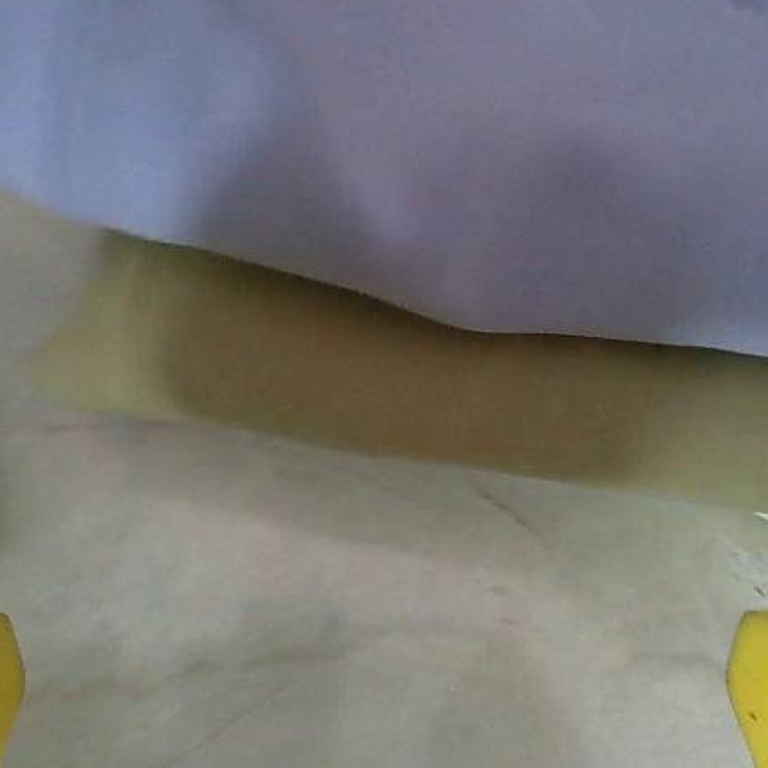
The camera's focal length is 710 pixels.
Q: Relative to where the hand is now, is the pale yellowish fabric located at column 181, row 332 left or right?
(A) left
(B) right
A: A
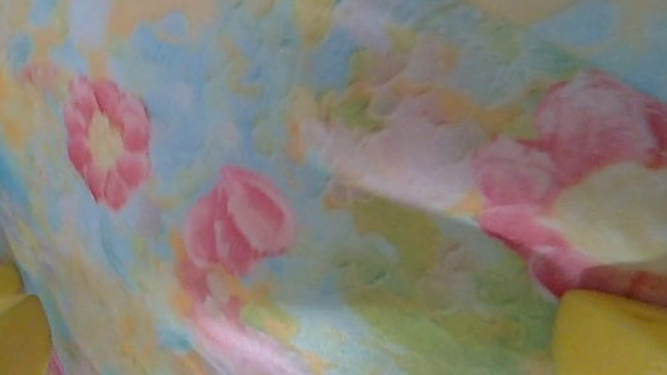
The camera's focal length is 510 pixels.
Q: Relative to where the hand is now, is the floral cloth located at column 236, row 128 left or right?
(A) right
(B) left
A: B
